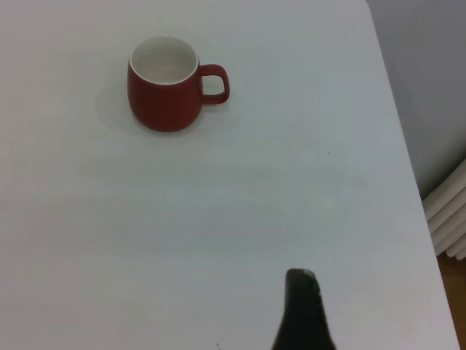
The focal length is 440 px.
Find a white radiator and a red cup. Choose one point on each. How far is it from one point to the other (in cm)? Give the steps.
White radiator: at (448, 219), depth: about 111.8 cm
Red cup: at (166, 87), depth: about 48.5 cm
Difference in the image plane: about 64.8 cm
Depth difference = 111.8 - 48.5 = 63.3 cm
Total distance = sqrt(difference in the image plane^2 + depth difference^2) = sqrt(64.8^2 + 63.3^2) = 90.6 cm
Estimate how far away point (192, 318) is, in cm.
44.0
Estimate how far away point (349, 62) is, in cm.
63.9
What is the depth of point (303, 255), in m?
0.484
